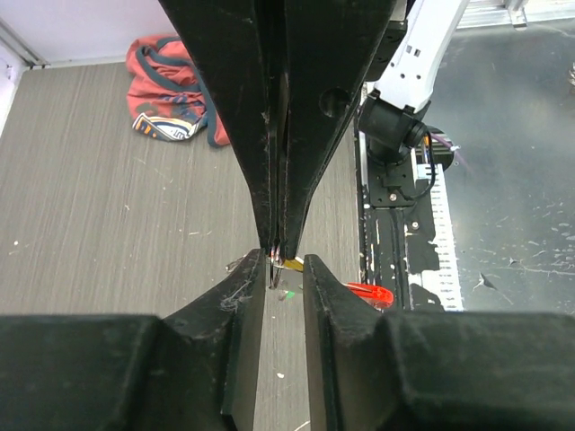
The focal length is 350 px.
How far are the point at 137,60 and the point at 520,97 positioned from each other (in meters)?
0.670

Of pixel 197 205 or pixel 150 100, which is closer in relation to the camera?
pixel 197 205

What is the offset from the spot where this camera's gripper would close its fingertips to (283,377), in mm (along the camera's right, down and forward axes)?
(-4, 206, 337)

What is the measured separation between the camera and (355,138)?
1.964 ft

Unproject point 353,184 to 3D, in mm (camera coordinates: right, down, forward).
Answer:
(107, -53, 571)

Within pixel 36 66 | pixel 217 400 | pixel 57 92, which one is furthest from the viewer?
pixel 36 66

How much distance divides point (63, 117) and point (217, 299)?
2.564 ft

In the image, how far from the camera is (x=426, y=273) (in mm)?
507

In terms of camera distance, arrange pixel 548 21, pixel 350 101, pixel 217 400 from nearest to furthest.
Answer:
pixel 217 400 → pixel 350 101 → pixel 548 21

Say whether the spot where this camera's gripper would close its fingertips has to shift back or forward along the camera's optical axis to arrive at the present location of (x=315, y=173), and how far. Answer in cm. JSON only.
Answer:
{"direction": "back", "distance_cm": 3.5}

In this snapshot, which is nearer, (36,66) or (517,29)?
(517,29)

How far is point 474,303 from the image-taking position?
1.591 feet

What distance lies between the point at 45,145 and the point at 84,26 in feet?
0.857

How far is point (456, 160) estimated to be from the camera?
0.560 metres

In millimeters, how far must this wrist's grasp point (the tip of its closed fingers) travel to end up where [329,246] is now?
398

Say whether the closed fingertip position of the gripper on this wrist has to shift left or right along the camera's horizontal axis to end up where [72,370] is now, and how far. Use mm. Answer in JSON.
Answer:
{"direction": "left", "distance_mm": 18}

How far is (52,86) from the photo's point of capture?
733 millimetres

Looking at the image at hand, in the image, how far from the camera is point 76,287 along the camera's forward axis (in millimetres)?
571

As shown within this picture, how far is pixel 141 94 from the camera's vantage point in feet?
2.097

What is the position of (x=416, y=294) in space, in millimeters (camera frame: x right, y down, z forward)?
(183, 110, 499)

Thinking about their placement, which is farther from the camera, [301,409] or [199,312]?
[301,409]

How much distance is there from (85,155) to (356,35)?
712mm

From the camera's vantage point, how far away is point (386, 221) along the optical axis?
54.2cm

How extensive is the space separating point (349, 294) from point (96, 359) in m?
0.071

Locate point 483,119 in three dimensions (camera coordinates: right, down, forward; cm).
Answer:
(32.5, -16.1, 57.8)

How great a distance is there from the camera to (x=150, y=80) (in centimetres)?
62.8

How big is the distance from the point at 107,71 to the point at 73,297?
1.527ft
